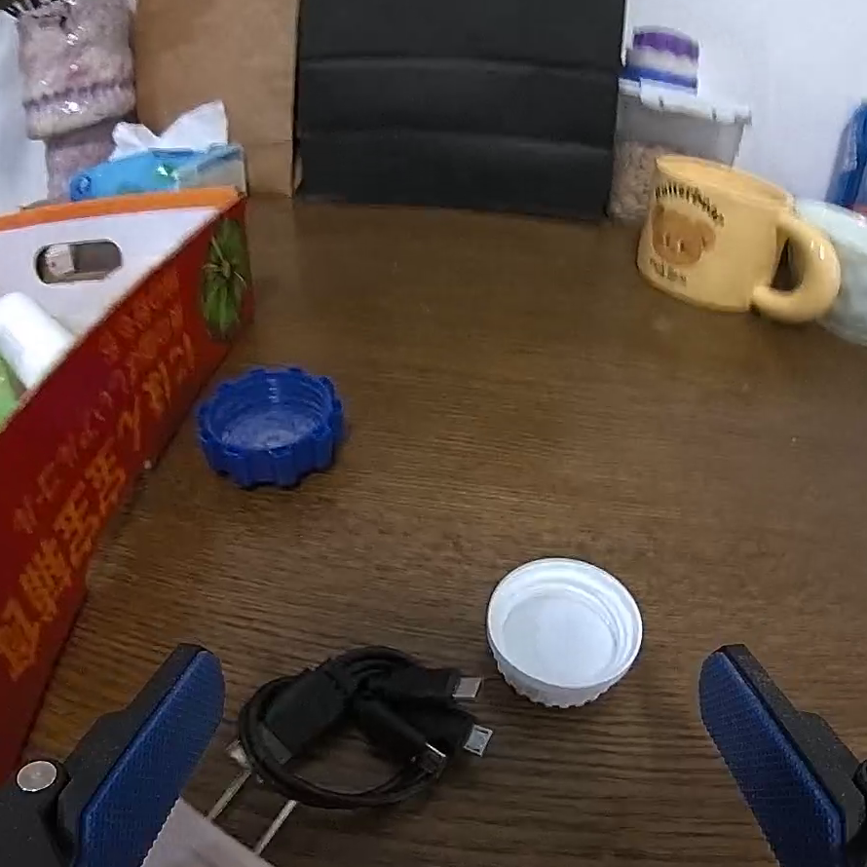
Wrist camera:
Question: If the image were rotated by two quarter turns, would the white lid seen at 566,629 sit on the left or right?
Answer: left

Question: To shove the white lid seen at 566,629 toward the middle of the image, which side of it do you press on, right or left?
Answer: right

